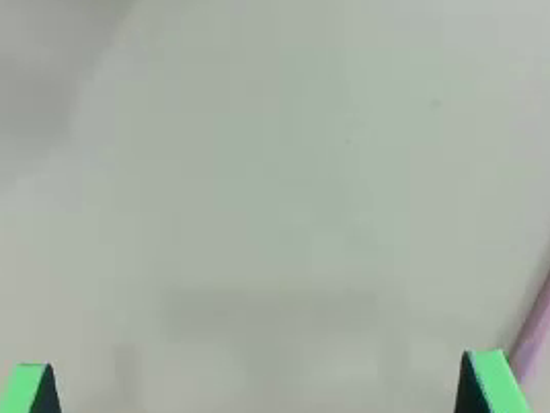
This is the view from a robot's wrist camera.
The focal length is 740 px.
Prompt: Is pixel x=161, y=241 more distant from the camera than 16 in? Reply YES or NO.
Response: NO.

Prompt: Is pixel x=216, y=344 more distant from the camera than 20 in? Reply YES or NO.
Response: NO.

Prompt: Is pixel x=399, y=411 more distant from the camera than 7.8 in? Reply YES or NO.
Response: YES.

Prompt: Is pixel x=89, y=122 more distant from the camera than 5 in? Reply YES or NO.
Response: YES.

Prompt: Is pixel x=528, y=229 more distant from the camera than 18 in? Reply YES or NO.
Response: NO.

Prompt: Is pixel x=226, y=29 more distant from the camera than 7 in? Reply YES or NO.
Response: YES.

